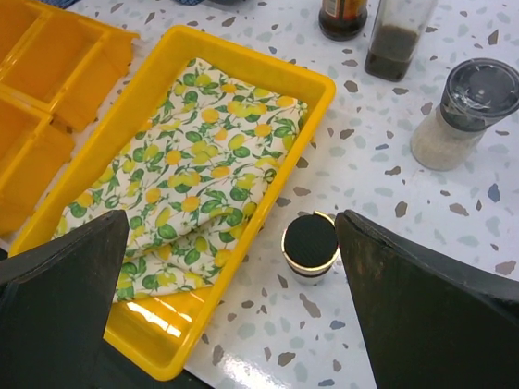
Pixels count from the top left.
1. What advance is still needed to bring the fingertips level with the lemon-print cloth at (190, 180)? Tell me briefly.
Close to 184 mm.
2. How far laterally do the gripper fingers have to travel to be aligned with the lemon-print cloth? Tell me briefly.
Estimate: 49 mm to the left.
